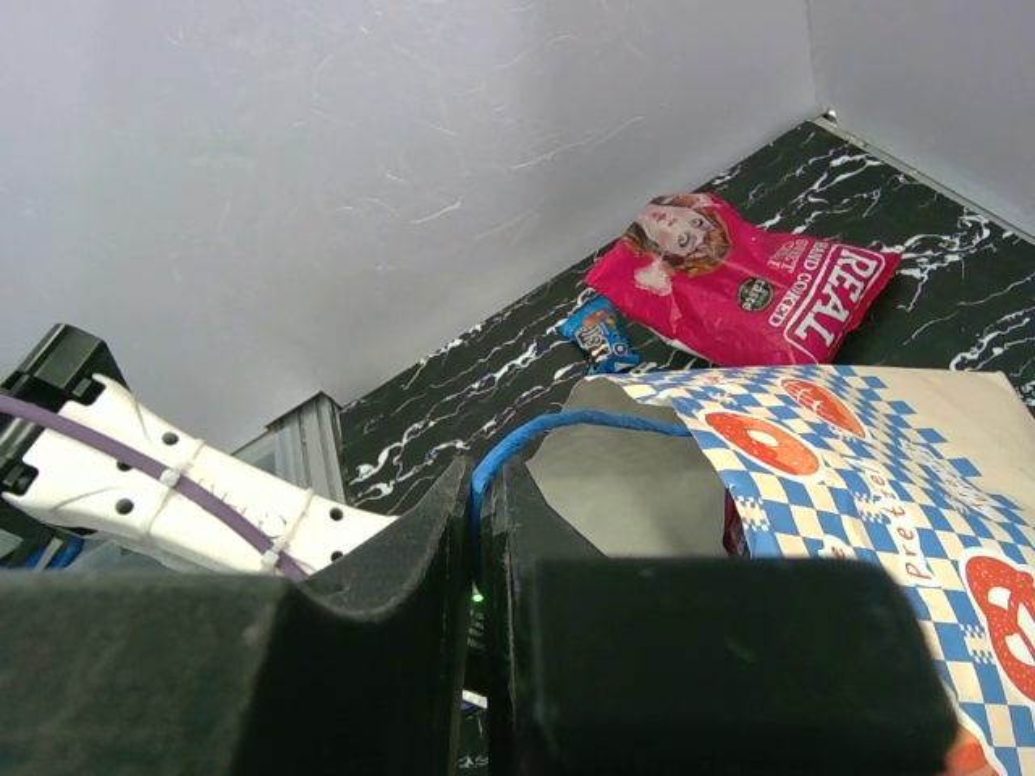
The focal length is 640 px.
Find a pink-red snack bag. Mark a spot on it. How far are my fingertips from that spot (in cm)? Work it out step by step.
Where the fingertips would meet: at (483, 465), depth ~ 14.9 cm
Pink-red snack bag: at (746, 295), depth ~ 57.0 cm
Ahead = object depth - fingertip depth = 57.0 - 14.9 = 42.1 cm
Right of the fingertips ~ 21.2 cm
Down from the fingertips ~ -10.6 cm
Distance = sqrt(ahead**2 + right**2 + down**2) = sqrt(42.1**2 + 21.2**2 + (-10.6)**2) = 48.3 cm
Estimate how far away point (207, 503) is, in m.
0.293
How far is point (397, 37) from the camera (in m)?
0.601
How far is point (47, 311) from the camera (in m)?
0.670
